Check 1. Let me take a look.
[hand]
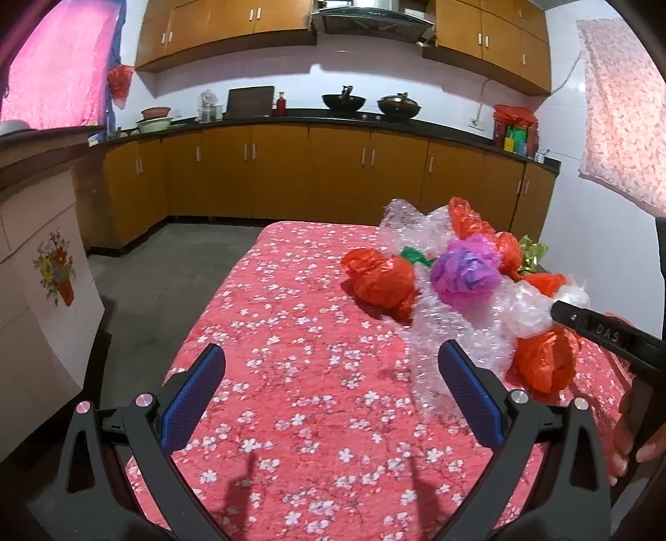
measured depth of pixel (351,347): 23.7 centimeters
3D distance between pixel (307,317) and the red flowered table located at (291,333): 3.0 centimeters
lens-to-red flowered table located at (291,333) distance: 24.8 centimeters
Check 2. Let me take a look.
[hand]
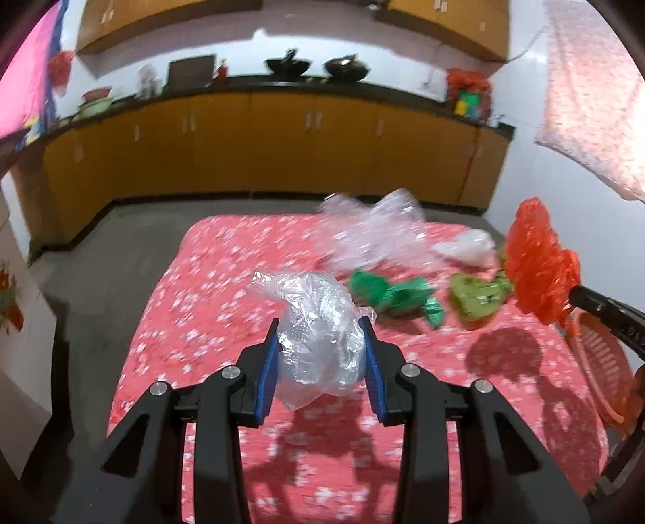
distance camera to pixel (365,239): 26.8 centimeters
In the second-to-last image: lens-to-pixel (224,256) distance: 140.1 centimeters
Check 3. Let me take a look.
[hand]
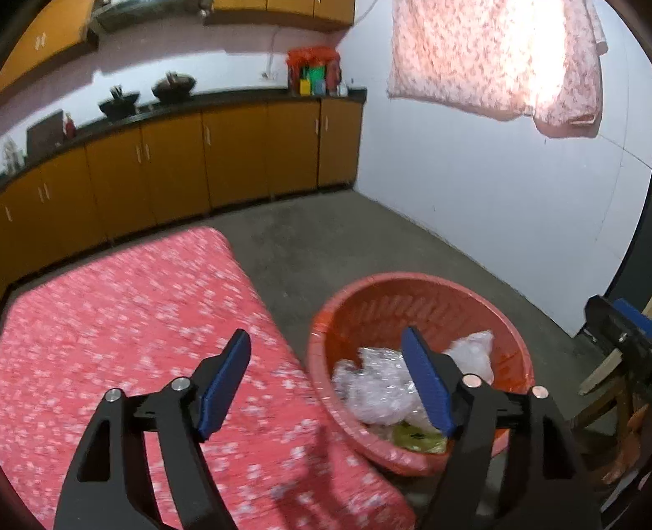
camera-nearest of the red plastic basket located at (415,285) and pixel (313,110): The red plastic basket located at (415,285)
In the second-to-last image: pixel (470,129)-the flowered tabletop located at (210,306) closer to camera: The flowered tabletop located at (210,306)
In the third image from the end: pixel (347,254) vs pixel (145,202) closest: Pixel (347,254)
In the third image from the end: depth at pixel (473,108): 166.7 centimeters
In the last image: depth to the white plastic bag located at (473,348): 24.9 centimeters
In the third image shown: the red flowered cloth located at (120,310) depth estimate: 26.7 centimeters
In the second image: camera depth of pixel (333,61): 123.5 centimeters
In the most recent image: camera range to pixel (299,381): 22.3 centimeters
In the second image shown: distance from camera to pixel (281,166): 146.9 centimeters
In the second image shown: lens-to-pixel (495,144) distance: 141.5 centimeters
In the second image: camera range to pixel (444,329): 25.0 centimeters
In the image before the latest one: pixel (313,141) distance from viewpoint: 139.2 centimeters
